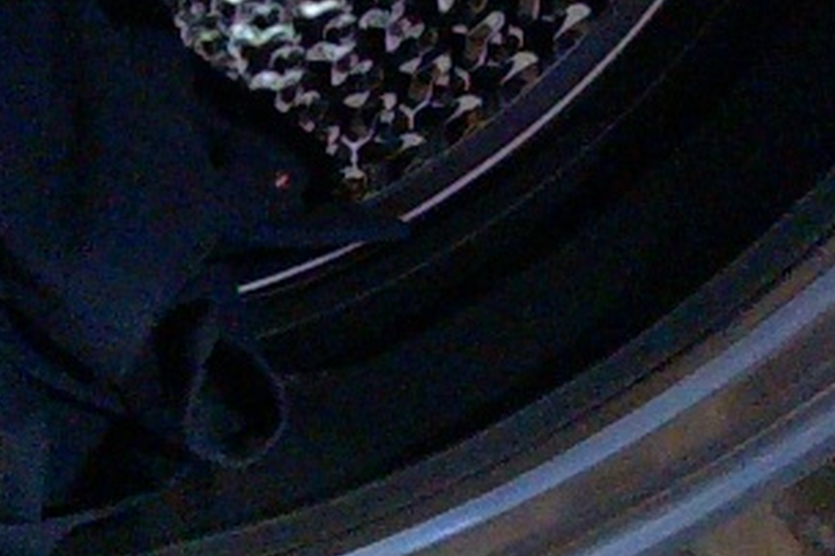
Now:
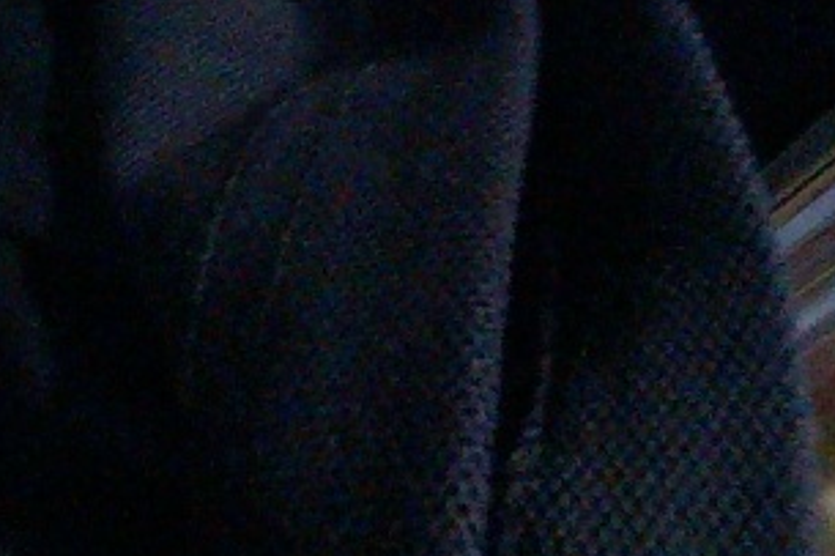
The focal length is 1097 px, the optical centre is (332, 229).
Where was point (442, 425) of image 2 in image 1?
on the gripper
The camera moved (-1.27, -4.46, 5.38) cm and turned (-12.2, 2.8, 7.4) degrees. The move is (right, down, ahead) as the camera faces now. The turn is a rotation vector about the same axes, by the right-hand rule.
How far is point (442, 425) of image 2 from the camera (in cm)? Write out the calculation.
Same point in image 1: it moves with the camera, so can't triangulate
Estimated depth ~ 6.1 cm
